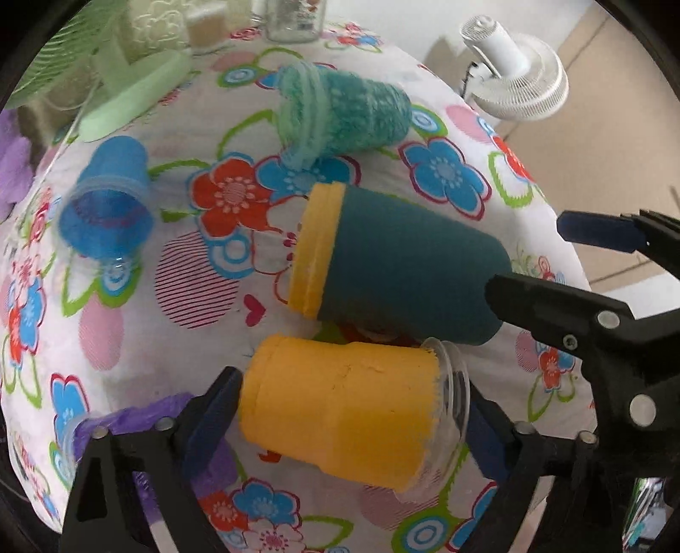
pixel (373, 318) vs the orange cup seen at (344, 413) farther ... pixel (373, 318)
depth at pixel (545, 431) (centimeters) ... 15.1
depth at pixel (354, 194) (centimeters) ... 10.5
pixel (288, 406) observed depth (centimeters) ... 8.7
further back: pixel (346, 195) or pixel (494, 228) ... pixel (494, 228)
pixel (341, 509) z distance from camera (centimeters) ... 12.4
